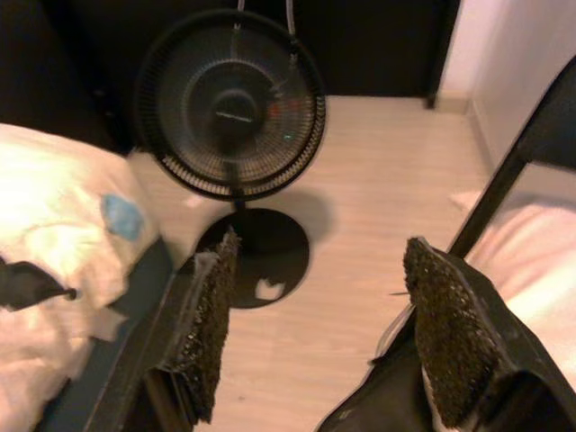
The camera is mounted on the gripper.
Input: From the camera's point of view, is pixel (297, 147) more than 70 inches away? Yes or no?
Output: no
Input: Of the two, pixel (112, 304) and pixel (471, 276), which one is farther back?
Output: pixel (112, 304)
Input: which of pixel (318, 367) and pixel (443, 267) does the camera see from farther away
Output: pixel (318, 367)
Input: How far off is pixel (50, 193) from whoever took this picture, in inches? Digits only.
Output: 22.5
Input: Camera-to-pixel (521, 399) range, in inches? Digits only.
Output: 2.6
